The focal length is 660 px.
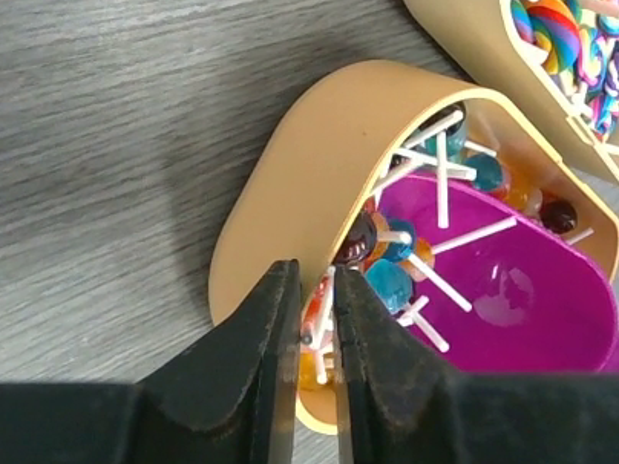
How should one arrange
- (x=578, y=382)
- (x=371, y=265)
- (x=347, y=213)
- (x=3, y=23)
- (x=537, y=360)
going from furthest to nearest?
(x=537, y=360) > (x=371, y=265) > (x=347, y=213) > (x=3, y=23) > (x=578, y=382)

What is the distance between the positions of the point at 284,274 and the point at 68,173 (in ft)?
0.179

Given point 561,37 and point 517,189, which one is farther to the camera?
point 517,189

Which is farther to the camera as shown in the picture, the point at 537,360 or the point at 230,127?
the point at 537,360

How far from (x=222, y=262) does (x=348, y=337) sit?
8.0 centimetres

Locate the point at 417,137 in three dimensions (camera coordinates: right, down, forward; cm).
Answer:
(3.1, -2.7, 18.7)

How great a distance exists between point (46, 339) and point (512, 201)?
179 millimetres

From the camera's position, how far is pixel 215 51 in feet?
0.520

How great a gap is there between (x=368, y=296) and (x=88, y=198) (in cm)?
7.3

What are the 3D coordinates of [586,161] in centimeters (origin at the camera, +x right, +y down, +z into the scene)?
(10.0, -2.6, 23.6)

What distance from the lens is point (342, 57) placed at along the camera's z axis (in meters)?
0.187

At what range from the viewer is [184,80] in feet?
0.513

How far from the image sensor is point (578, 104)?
0.259m

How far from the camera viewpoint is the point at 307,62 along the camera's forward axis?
0.179 metres

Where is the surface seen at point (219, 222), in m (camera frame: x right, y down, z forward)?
(-0.024, -0.003, 0.182)

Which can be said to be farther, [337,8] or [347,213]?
[337,8]

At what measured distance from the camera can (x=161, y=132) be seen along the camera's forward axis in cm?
15.8

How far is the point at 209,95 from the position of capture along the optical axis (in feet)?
0.533

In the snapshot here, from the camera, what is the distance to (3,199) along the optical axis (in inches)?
5.50

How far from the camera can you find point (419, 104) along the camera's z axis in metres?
0.153

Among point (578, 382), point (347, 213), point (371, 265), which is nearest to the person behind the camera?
point (578, 382)

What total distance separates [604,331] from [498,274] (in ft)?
0.142

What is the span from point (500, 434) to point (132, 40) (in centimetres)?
13.1
